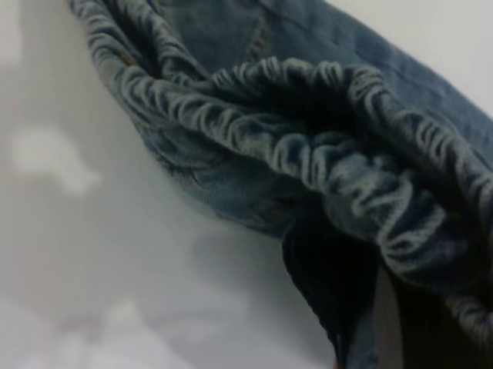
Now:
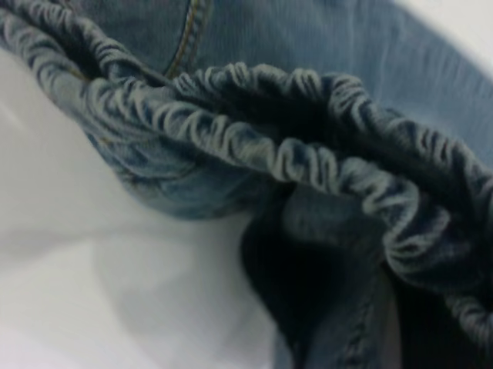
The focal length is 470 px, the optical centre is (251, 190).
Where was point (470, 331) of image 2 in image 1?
on the gripper
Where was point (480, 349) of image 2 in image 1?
on the gripper
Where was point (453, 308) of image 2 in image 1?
on the gripper
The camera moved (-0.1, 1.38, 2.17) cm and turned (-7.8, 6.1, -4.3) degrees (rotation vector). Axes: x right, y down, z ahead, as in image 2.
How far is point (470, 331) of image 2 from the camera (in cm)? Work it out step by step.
Same point in image 1: it moves with the camera, so can't triangulate
Depth ≈ 9.8 cm
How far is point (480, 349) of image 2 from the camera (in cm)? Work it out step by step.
Same point in image 1: it moves with the camera, so can't triangulate
Depth ≈ 9.4 cm
